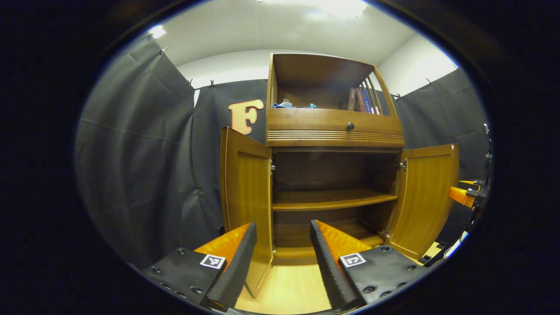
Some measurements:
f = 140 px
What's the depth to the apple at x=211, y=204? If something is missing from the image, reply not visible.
not visible
